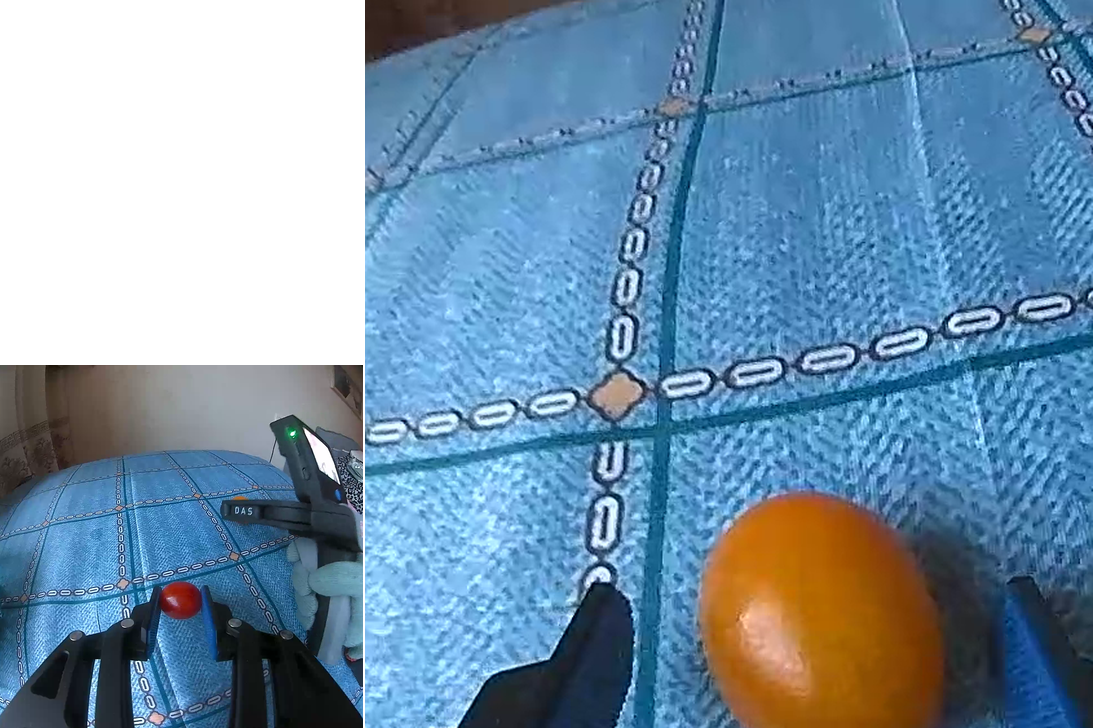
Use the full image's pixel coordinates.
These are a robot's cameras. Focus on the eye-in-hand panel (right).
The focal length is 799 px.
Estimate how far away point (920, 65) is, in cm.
24.6
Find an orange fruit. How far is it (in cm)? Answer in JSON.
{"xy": [821, 634], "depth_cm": 10.2}
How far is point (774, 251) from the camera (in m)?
0.195
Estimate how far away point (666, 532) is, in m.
0.149
